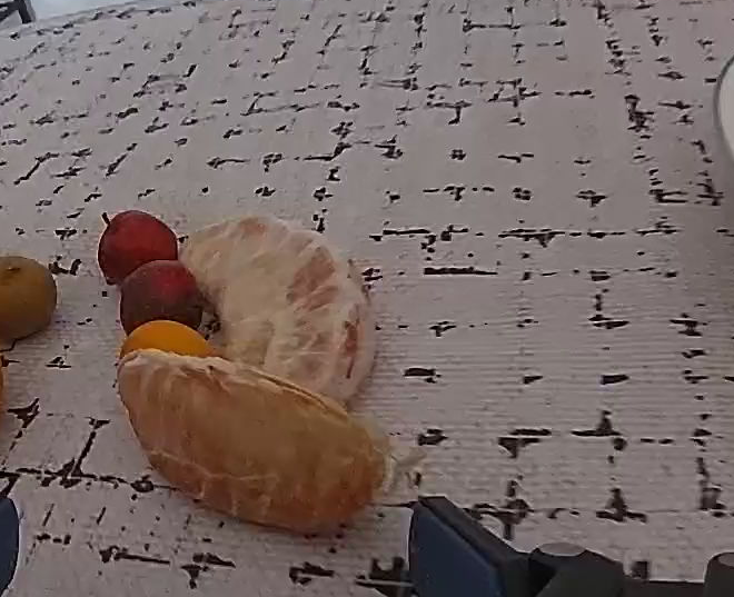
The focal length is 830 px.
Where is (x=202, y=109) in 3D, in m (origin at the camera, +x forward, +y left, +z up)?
(0.351, 0.070, 0.083)

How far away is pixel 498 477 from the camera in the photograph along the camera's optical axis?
0.603 ft

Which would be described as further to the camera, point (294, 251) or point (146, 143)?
point (146, 143)

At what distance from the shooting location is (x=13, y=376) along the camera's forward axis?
9.12 inches

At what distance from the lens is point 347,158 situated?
0.296 meters

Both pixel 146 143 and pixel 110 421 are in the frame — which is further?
pixel 146 143

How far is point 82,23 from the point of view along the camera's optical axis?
0.499 m

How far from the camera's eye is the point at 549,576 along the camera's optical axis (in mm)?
95

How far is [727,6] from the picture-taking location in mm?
363

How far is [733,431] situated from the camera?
0.601 ft

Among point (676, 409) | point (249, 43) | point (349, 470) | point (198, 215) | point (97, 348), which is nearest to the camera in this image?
point (349, 470)

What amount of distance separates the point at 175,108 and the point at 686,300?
239mm

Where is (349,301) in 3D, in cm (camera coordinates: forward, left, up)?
(21.1, 0.4, -0.1)

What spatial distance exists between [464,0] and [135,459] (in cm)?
31.7

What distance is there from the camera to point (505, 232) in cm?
25.4

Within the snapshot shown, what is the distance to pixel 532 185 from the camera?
0.271 meters

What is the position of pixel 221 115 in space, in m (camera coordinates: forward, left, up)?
(0.344, 0.060, 0.078)

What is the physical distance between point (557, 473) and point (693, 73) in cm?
21.1

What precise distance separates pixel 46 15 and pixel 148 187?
1.765 metres

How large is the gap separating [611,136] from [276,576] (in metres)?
0.199

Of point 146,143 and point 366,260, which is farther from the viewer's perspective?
point 146,143

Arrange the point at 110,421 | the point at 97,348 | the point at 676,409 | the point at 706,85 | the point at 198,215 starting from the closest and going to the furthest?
the point at 676,409 < the point at 110,421 < the point at 97,348 < the point at 198,215 < the point at 706,85

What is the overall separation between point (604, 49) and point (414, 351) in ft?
0.658
